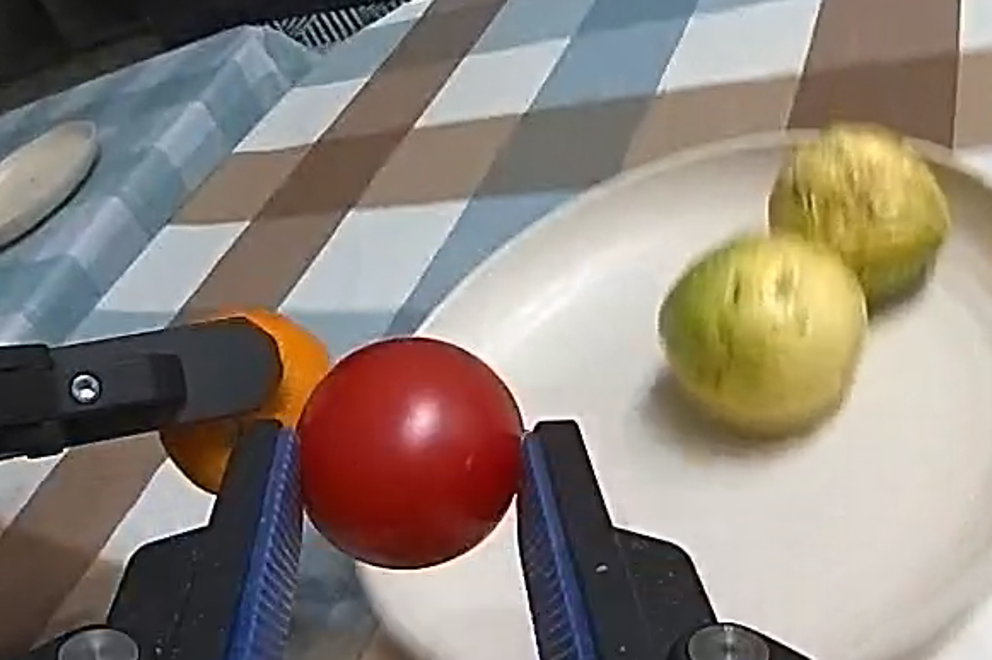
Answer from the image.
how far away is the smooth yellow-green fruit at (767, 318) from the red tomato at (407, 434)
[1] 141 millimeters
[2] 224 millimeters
1
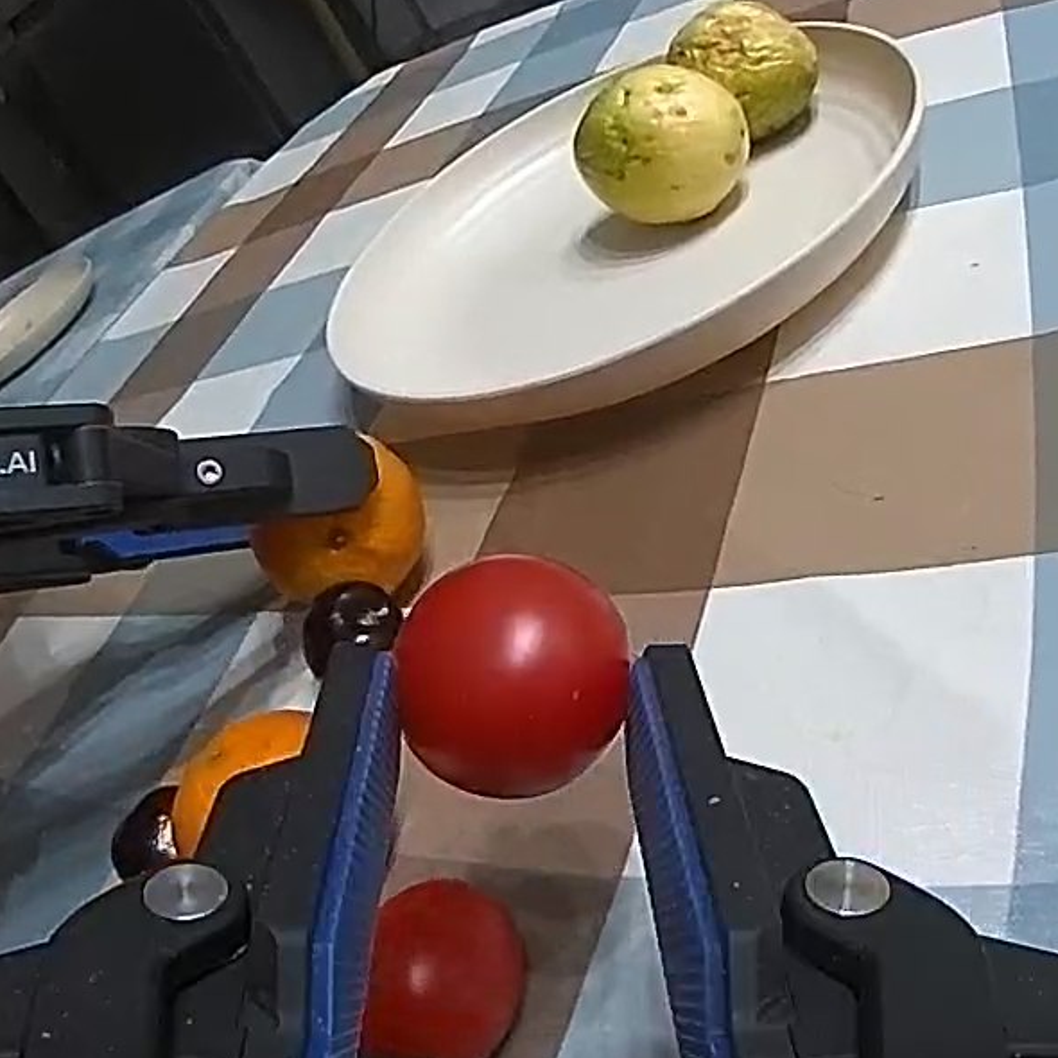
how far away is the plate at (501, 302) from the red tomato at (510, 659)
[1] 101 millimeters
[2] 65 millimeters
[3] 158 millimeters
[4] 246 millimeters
4
